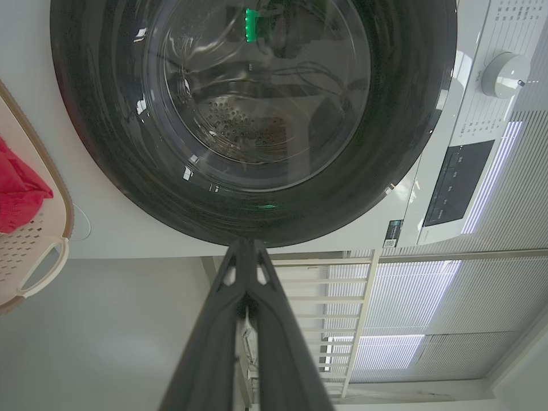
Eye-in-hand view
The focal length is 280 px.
<question>I need the 3D location of the white control knob in the camera's coordinate frame (x right, y down, z forward). What is it in mm?</question>
<answer>(321, -165, 334)</answer>
